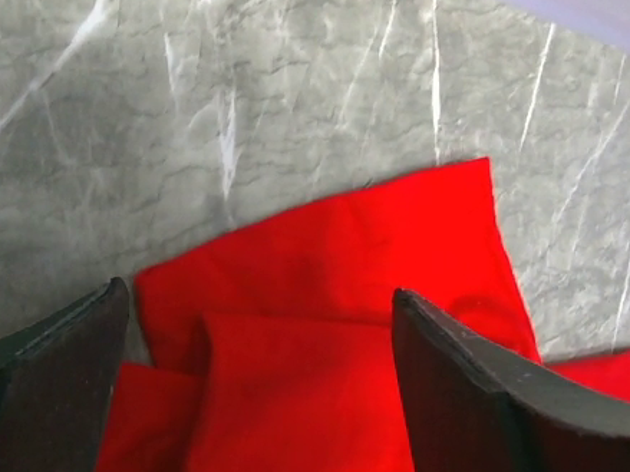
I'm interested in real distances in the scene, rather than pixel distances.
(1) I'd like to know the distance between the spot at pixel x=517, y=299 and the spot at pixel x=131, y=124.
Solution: The distance is about 0.191 m.
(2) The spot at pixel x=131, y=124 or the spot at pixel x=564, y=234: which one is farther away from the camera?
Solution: The spot at pixel x=564, y=234 is more distant.
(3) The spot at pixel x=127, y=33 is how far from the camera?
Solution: It's about 0.147 m away.
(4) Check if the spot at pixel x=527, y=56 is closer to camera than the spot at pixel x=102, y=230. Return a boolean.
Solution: False
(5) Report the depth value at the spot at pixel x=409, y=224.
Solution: Maybe 0.219 m.
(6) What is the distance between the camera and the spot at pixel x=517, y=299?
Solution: Depth: 0.262 m.
